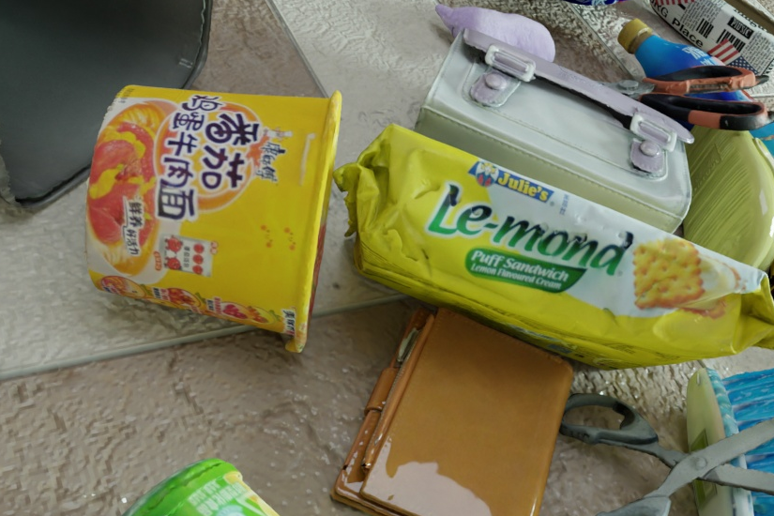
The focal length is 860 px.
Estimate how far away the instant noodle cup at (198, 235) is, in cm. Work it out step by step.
Edge pixels: (286, 95), (286, 349)
Physical span ≈ 13.4 cm
Apparent span = 349 - 95 = 254 px
Depth = focal length × physical span / apparent span = 860 × 13.4 / 254 = 45.4 cm
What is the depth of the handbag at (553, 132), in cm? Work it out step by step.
Edge pixels: (431, 83), (691, 189)
Physical span ≈ 20.9 cm
Apparent span = √((691 - 431)² + (189 - 83)²) = 281 px
Depth = focal length × physical span / apparent span = 860 × 20.9 / 281 = 64.0 cm
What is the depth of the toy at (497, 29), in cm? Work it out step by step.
Edge pixels: (435, 11), (554, 41)
Physical span ≈ 10.8 cm
Apparent span = √((554 - 435)² + (41 - 11)²) = 123 px
Depth = focal length × physical span / apparent span = 860 × 10.8 / 123 = 75.5 cm
